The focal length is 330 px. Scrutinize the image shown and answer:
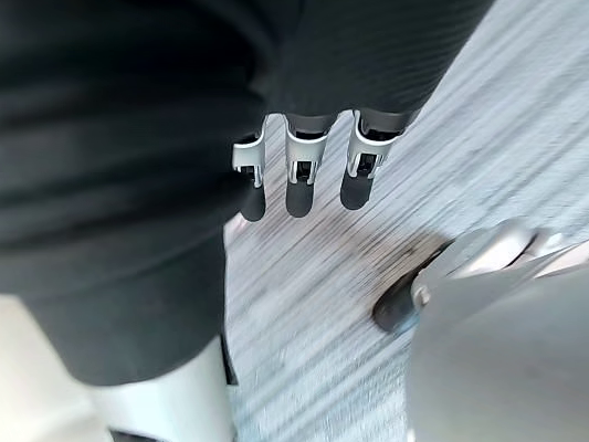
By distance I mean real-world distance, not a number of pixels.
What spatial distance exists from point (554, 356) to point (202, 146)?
125 millimetres

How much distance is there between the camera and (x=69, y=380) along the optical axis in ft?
1.225

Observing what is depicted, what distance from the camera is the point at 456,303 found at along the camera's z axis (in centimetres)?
20.6

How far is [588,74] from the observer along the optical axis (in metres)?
0.527

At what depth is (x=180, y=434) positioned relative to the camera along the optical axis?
0.064 meters

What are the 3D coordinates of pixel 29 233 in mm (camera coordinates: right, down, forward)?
(-39, 2, 46)

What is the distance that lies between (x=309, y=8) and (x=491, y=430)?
0.136 metres

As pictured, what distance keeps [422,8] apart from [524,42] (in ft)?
2.096

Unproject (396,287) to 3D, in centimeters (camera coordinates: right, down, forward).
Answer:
(16.2, 10.8, 54.4)

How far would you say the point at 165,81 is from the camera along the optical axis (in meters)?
0.047

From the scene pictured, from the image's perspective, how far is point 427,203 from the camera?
55.8 centimetres

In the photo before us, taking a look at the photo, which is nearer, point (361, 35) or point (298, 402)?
point (361, 35)

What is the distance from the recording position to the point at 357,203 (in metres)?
0.188

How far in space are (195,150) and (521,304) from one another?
0.463 feet

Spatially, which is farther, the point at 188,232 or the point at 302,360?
the point at 302,360

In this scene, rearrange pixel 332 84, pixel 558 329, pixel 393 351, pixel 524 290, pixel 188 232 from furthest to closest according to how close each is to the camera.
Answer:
pixel 393 351, pixel 524 290, pixel 558 329, pixel 332 84, pixel 188 232

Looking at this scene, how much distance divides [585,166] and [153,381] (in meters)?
0.639

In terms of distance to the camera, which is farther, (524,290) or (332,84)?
(524,290)

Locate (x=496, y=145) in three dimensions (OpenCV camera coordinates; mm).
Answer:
(309, -115, 545)

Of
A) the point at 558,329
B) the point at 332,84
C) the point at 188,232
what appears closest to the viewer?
the point at 188,232

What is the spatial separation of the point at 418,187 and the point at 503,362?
18.56 inches

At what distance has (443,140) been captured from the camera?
0.567m

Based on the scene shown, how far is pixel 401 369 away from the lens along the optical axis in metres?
0.527
